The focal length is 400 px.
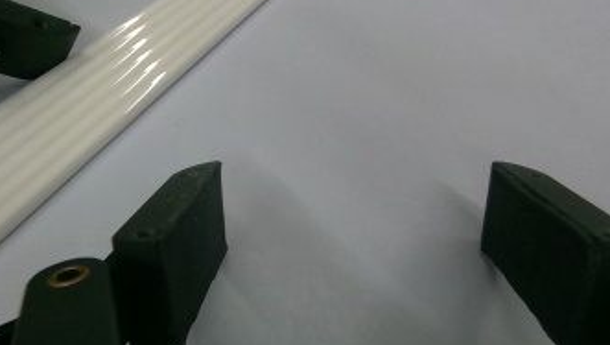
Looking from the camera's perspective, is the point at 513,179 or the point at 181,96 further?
the point at 181,96

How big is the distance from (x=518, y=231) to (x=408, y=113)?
55 mm

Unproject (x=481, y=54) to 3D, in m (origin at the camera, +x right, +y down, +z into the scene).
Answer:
(0.059, -0.039, 0.130)

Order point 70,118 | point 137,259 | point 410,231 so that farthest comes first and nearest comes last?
point 70,118 → point 410,231 → point 137,259

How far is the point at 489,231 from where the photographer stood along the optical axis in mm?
95

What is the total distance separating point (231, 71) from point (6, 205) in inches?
2.98

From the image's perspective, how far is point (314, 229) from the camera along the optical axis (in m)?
0.107

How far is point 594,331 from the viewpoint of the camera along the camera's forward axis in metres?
0.063

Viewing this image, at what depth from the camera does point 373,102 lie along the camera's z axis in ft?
0.406

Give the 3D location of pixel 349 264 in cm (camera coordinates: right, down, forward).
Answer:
(1.1, 2.3, 10.2)

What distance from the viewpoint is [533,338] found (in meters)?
0.091

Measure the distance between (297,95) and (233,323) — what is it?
69mm

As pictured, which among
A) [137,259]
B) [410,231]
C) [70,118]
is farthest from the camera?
[70,118]

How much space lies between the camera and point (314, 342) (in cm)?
9.5

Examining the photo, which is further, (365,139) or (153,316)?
(365,139)

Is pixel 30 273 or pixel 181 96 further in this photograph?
pixel 181 96

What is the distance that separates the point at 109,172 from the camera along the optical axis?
4.72 inches

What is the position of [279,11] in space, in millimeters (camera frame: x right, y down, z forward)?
(-9, -58, 144)

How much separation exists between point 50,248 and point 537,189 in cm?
11.9

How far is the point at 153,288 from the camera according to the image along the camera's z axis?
0.210 ft

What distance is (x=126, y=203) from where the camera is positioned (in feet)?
0.376

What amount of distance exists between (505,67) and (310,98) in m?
0.065

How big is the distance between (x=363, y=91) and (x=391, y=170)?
2.9 centimetres
